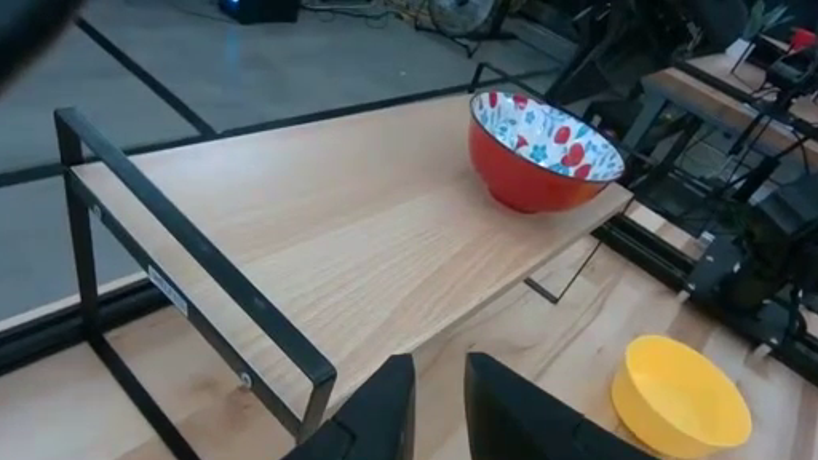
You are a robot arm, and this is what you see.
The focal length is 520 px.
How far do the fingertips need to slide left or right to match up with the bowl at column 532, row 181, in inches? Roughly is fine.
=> 3in to the right, approximately.
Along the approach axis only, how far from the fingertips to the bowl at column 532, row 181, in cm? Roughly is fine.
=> Around 26cm to go.
